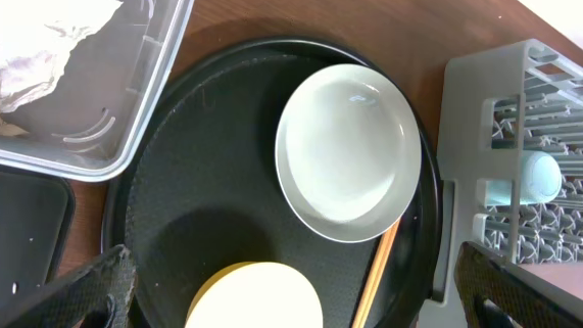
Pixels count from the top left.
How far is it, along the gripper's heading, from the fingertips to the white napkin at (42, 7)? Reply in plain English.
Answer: Counting only the direction the gripper points, the white napkin at (42, 7) is ahead of the jaw tips by 170 mm.
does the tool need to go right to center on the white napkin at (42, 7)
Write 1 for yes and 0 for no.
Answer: 0
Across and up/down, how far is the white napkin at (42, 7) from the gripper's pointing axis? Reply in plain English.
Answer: To center the white napkin at (42, 7) on the tool axis, the gripper moves 174 mm to the left and 58 mm up.
